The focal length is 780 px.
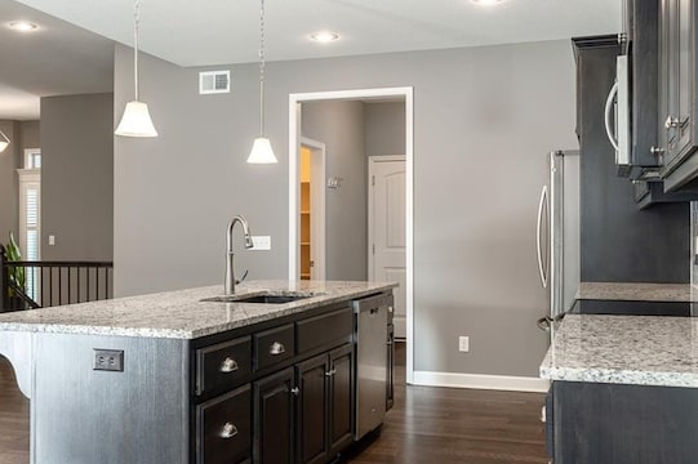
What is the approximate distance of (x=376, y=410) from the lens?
14.5 ft

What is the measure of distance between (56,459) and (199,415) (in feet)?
1.75

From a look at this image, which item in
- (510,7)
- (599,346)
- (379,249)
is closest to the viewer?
(599,346)

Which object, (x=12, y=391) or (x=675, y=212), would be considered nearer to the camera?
(x=675, y=212)

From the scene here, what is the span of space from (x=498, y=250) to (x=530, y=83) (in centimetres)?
127

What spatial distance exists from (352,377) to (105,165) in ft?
20.2

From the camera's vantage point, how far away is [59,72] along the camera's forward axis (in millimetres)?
8024

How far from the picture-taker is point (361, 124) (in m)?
8.82

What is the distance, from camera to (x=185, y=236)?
261 inches

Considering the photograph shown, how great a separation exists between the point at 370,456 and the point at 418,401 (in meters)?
1.43

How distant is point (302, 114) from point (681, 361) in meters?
5.76

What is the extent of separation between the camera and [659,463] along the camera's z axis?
149 centimetres

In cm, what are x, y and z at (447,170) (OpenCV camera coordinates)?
(75, -47, 600)

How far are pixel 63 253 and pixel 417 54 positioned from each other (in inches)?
214

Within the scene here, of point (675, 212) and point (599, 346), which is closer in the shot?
point (599, 346)

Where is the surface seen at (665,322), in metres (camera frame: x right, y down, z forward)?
(0.92, 0.26, 2.28)

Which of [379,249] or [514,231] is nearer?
[514,231]

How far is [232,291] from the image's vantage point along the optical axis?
3.87m

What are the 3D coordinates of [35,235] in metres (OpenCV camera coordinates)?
(-4.63, 0.05, 11.40)

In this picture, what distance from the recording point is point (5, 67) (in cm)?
777

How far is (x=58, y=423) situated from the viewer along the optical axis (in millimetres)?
2562

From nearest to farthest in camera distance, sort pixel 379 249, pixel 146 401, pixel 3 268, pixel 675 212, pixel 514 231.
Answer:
pixel 146 401, pixel 675 212, pixel 514 231, pixel 3 268, pixel 379 249

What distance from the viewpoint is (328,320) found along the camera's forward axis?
3688 millimetres
